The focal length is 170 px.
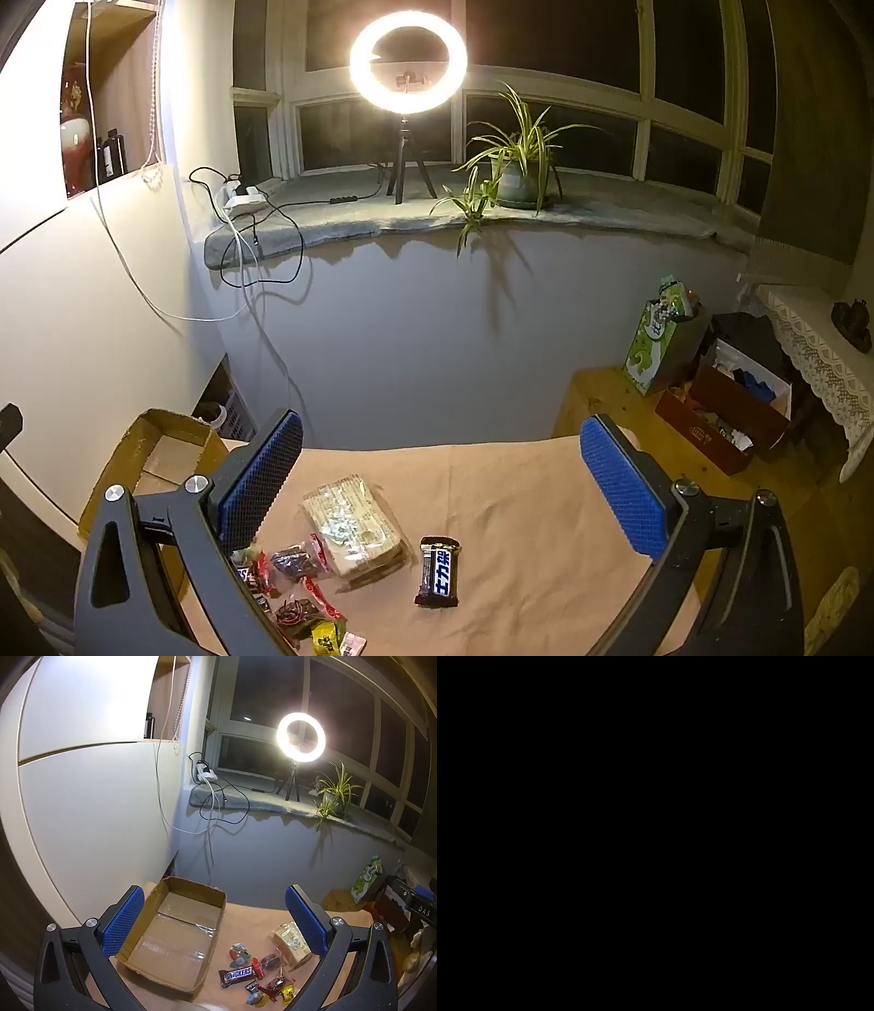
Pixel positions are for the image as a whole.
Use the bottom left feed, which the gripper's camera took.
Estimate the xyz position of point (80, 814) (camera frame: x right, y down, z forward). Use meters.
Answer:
(-0.217, -0.038, 0.202)

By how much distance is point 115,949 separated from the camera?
0.204 ft

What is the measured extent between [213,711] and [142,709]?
1092 millimetres

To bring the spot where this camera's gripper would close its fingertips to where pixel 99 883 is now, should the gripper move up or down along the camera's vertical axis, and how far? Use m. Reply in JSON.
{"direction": "down", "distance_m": 0.059}

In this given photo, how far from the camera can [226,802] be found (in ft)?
2.264

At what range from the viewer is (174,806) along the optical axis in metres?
0.664

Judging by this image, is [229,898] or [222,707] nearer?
[229,898]

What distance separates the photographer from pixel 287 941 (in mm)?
305

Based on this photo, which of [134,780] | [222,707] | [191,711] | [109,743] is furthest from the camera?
[222,707]

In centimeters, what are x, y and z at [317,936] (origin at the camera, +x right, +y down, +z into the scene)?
(5.2, 5.0, 6.3)

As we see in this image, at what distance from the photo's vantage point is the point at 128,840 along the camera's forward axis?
0.377 meters

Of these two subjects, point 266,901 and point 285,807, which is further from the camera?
point 266,901

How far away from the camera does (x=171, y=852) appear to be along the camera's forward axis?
742mm

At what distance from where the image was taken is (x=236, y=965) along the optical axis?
10.74 inches

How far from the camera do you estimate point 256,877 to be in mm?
849

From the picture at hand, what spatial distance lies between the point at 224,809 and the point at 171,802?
0.227m

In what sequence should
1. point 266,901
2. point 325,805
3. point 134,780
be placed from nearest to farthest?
point 134,780 < point 325,805 < point 266,901

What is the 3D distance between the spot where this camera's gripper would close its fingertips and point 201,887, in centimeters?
28.9

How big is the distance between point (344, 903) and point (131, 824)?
1.126 m

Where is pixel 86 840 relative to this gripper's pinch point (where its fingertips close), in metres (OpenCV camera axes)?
(-0.224, -0.030, 0.098)

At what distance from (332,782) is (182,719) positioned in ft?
2.602

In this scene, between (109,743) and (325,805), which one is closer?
(109,743)

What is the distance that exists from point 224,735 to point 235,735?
87mm

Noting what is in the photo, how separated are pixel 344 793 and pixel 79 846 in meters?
0.972

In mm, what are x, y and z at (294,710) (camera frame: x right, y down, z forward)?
(673, -1077, 992)

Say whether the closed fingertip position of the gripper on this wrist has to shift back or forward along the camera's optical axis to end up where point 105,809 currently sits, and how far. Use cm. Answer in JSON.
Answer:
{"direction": "forward", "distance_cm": 13.9}

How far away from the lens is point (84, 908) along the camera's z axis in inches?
8.84
